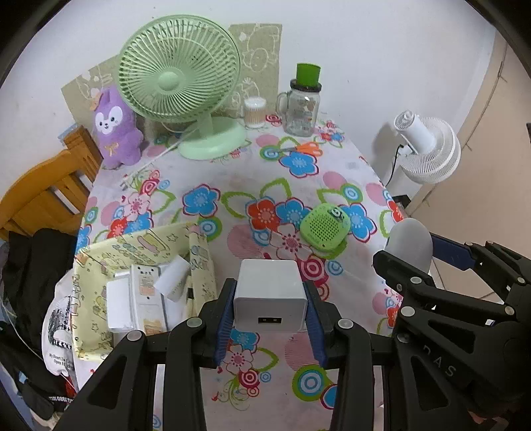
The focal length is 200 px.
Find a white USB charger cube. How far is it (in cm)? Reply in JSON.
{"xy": [269, 294], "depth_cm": 10.1}
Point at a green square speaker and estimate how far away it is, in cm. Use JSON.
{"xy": [325, 225], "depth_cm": 33.5}
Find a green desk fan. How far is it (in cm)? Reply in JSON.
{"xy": [186, 86], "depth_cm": 23.6}
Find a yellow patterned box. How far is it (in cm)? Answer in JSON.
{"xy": [99, 265], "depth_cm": 23.4}
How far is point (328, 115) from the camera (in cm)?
54.9
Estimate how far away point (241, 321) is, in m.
0.10
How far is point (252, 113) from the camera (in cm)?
45.2
